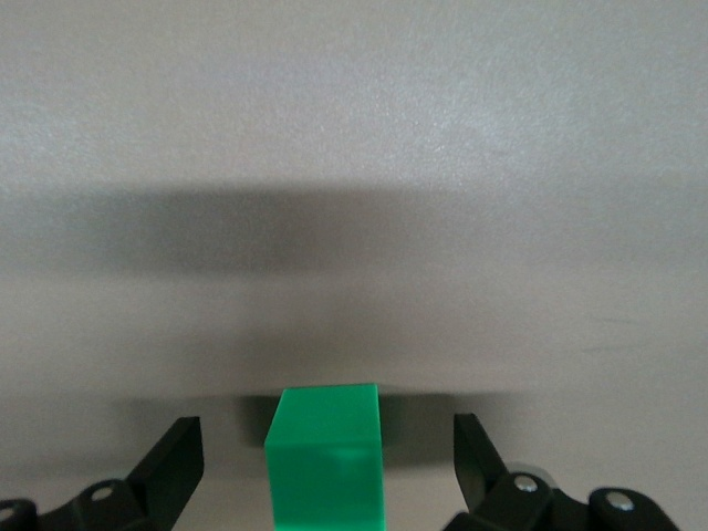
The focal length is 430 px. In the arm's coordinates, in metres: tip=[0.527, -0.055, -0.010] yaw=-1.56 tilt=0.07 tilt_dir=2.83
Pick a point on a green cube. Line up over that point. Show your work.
Green cube: pixel (328, 470)
Going straight down, the gripper lands at: (328, 423)
Offset right in the image ≈ 0.002 m
Offset up in the image ≈ 0.004 m
Image right, in the arm's axes = (cos(yaw), sin(yaw)) = (cos(-1.56), sin(-1.56)) = (0.011, -1.000)
Image up, in the arm's axes = (-sin(yaw), cos(yaw)) = (1.000, 0.011)
Move = offset right · image right + offset up · image up = 0.002 · (0.011, -1.000) + 0.004 · (1.000, 0.011) = (0.004, -0.002) m
Goal = tip + move = (0.527, -0.055) + (0.004, -0.002) = (0.531, -0.057) m
Distance to move = √(0.004² + (-0.002)²) = 0.004 m
Already lined up (within 0.02 m)? 0.004 < 0.02, so yes
